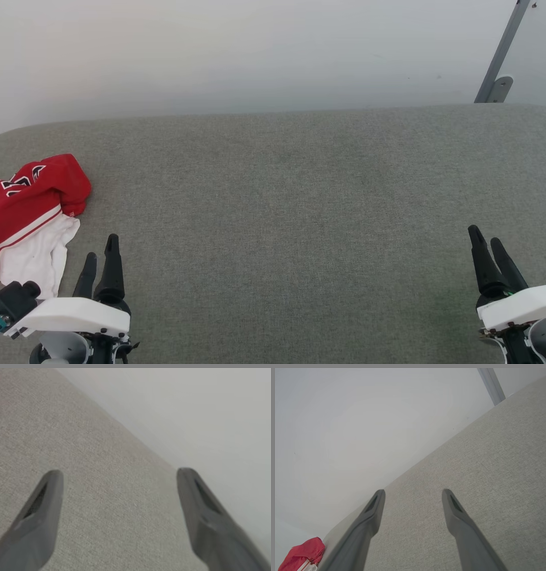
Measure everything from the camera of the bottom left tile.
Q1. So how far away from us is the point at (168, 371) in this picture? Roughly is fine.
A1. Close to 54 cm.

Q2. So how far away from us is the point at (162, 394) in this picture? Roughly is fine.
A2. Close to 57 cm.

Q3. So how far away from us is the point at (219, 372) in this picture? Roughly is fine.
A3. Close to 54 cm.

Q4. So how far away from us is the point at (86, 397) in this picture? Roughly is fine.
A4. Close to 39 cm.

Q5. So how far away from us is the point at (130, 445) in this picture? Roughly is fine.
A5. Close to 39 cm.

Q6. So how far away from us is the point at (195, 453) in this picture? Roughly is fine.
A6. Close to 67 cm.

